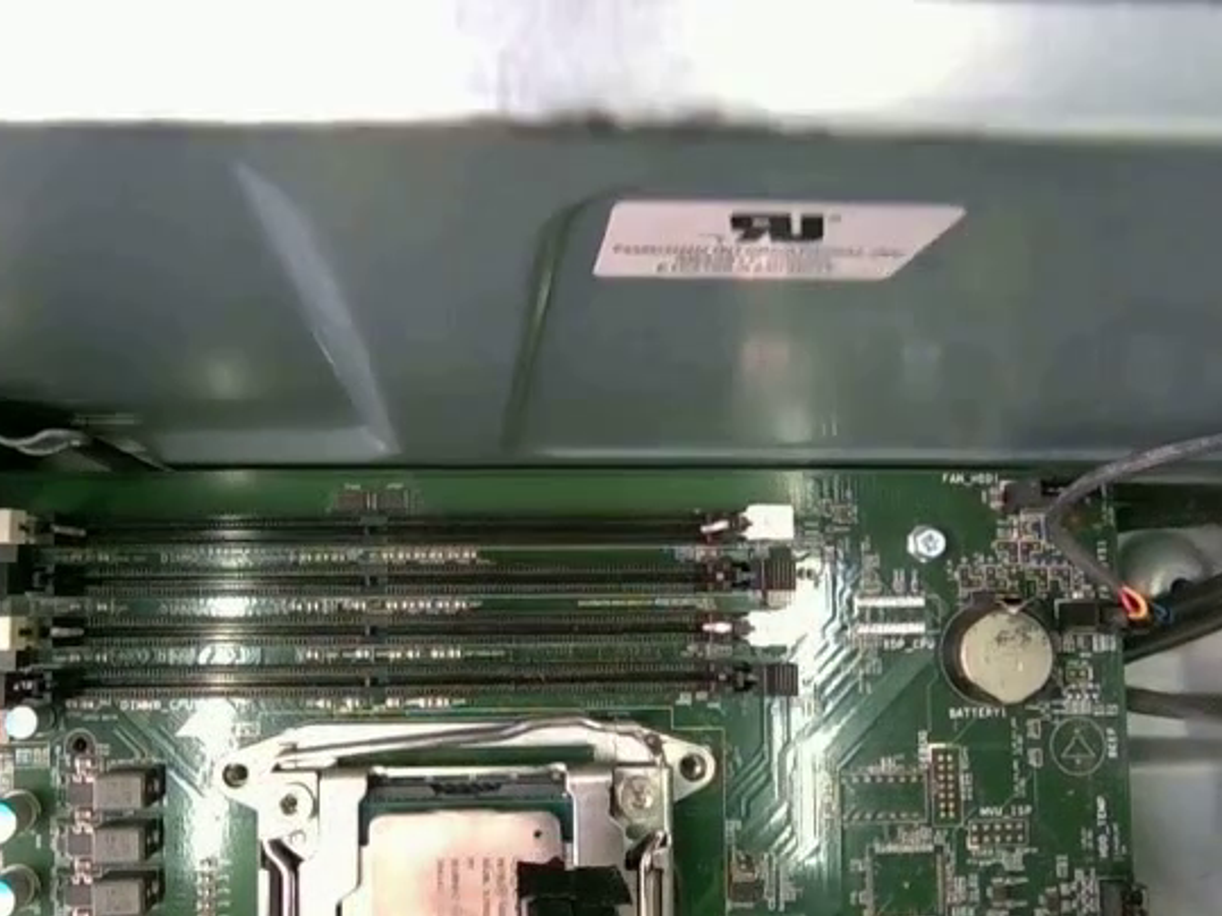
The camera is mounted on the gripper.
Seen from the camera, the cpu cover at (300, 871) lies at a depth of 17.7 cm.
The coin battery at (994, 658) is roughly 2.3 cm across.
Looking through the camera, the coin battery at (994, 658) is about 18.6 cm away.
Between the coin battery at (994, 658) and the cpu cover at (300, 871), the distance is 14.8 cm.
